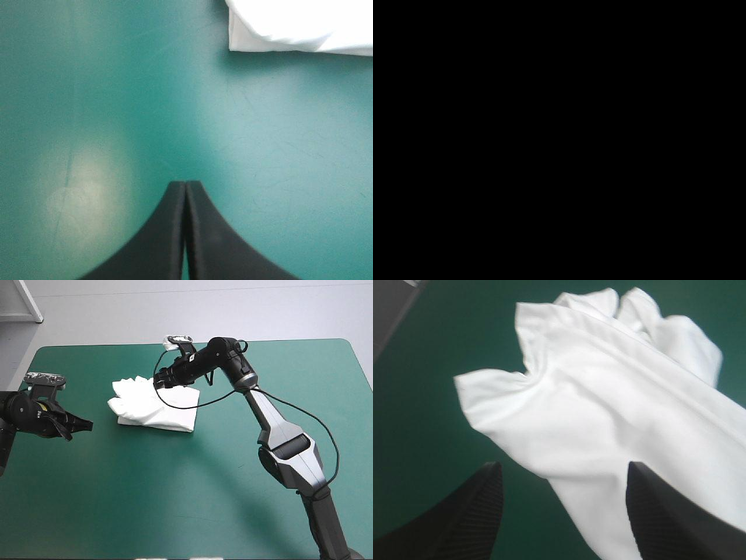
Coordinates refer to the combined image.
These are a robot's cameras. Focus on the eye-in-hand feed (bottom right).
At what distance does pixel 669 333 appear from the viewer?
25.4 centimetres

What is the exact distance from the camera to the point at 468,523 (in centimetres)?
8.3

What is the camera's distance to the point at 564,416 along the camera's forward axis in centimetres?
29.2

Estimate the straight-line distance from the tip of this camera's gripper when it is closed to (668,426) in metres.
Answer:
0.139

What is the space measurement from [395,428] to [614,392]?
14.21 inches

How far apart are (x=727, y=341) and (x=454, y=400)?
0.326 metres

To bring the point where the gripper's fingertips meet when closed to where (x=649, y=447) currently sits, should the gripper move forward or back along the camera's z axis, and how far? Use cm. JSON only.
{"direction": "forward", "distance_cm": 11.7}

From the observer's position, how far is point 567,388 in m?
0.300

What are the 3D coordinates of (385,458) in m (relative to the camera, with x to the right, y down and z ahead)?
(-0.267, 0.080, 0.448)

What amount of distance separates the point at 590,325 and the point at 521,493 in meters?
0.192

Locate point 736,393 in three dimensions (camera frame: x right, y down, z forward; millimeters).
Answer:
(136, -10, 224)

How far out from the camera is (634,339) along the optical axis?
26.2 centimetres

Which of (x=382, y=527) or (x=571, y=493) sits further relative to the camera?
(x=382, y=527)

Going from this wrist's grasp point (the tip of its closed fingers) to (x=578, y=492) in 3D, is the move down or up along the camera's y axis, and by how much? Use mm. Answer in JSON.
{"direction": "down", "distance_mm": 48}

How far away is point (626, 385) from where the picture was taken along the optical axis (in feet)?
0.862

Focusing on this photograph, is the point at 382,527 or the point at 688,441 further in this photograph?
the point at 382,527

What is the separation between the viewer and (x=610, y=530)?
247 mm

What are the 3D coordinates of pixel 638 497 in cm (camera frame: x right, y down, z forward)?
(2.9, 3.3, 10.4)

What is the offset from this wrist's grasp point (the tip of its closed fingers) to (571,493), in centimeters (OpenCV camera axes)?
(1.1, 5.1, 15.2)

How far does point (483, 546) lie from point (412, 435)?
0.380m

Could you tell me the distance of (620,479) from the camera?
0.814 feet

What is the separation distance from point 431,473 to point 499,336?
0.204 m

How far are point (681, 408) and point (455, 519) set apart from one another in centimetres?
20.1

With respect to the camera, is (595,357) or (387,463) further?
(387,463)

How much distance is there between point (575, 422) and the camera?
0.284 meters
